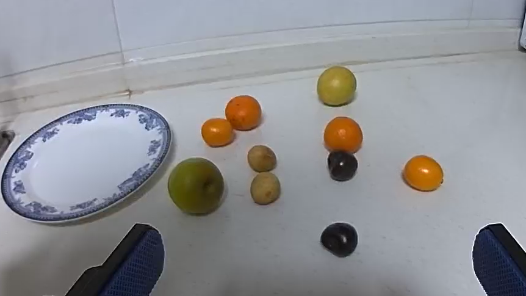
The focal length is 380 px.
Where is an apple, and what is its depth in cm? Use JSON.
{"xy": [196, 185], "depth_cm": 29.7}
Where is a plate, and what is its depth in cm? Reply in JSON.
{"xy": [91, 158], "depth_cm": 37.0}
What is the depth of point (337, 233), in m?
0.275
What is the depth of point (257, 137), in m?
0.419
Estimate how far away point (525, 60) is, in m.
0.638
